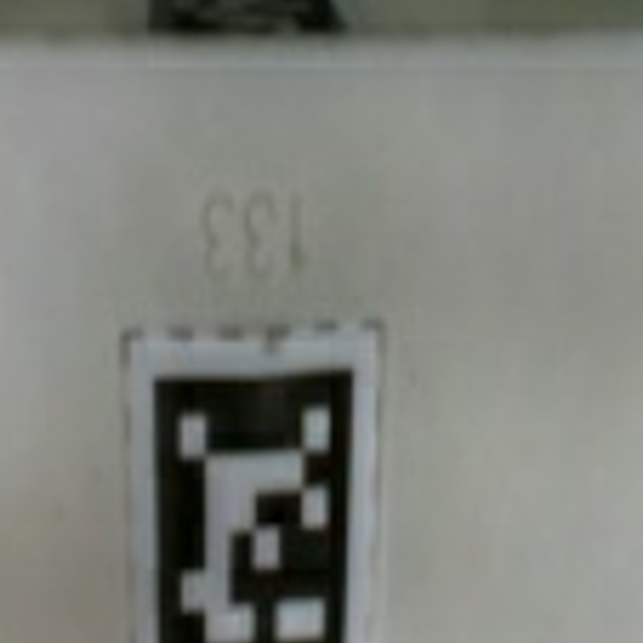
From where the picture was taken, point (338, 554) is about 9.0 cm away.
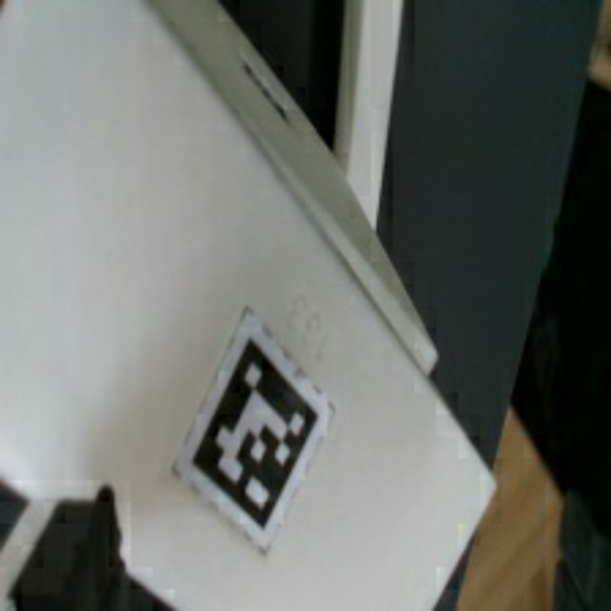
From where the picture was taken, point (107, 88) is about 7.1 cm away.
